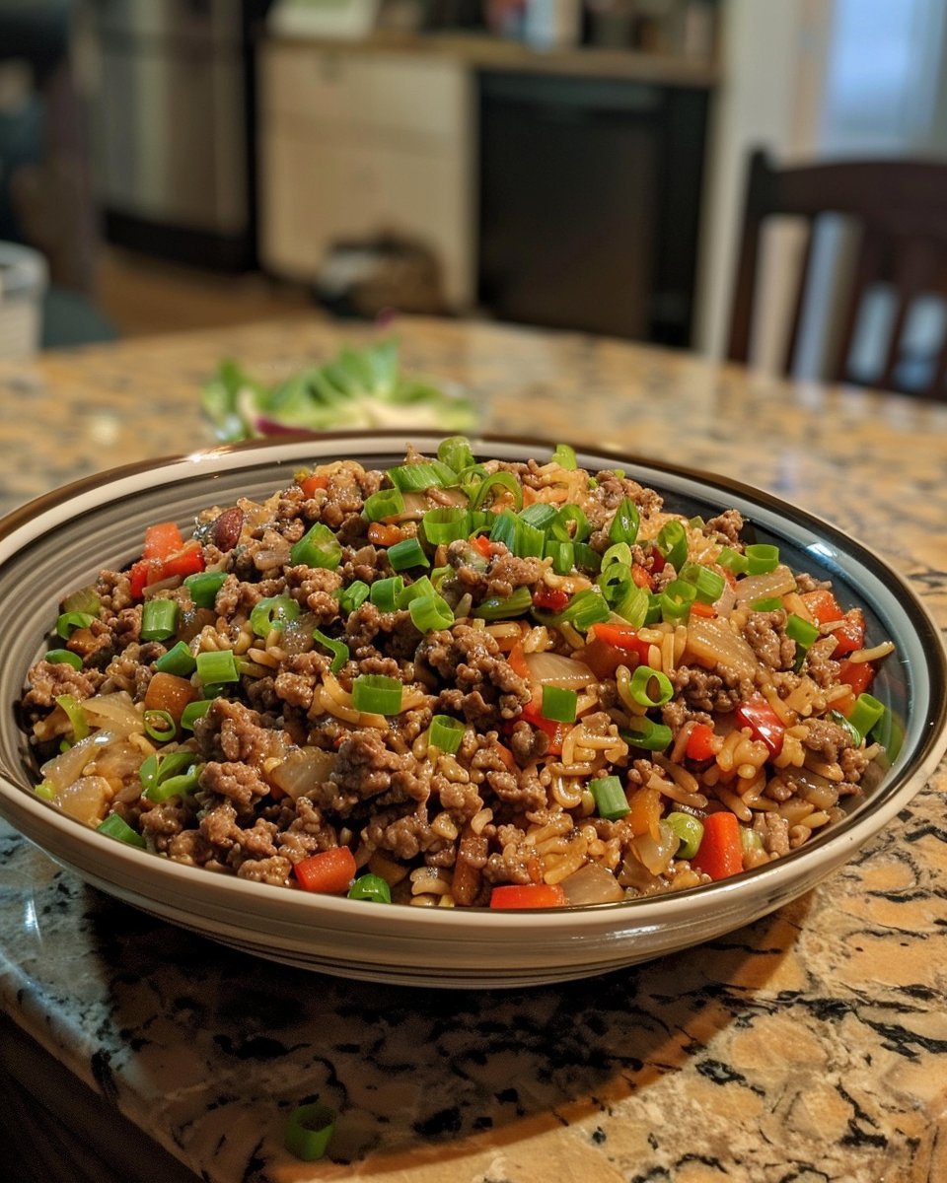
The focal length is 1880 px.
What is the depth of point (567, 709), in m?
0.534
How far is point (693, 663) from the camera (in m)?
0.558
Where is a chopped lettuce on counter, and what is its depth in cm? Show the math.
Position in the image: (331, 398)
Opposite edges: (201, 401), (469, 398)
Size in pixels = √((469 − 201)² + (401 − 398)²) = 268 px
Actual size ≈ 12.7 cm
Depth = focal length × actual size ÷ size in pixels = 1880 × 12.7 ÷ 268 = 89.1 cm
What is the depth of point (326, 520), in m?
0.597
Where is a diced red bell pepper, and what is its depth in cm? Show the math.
Position in the image: (528, 895)
Opposite edges: (490, 897), (564, 894)
Size in pixels = √((564 − 490)² + (897 − 894)²) = 74 px
Actual size ≈ 2.0 cm
Depth = focal length × actual size ÷ size in pixels = 1880 × 2.0 ÷ 74 = 50.8 cm
